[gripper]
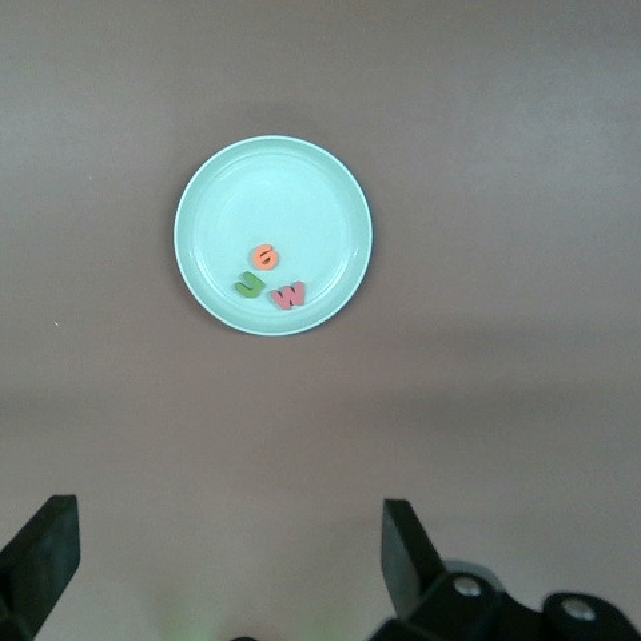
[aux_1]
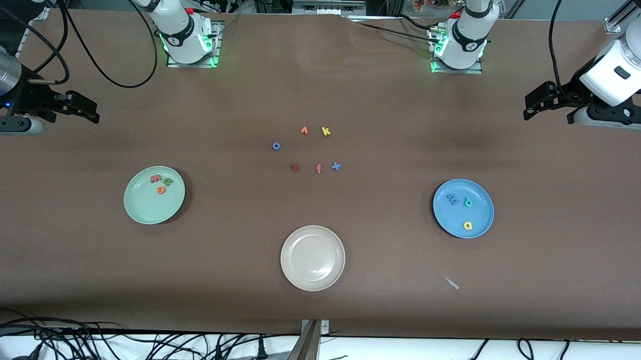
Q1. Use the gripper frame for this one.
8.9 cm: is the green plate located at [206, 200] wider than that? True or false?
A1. true

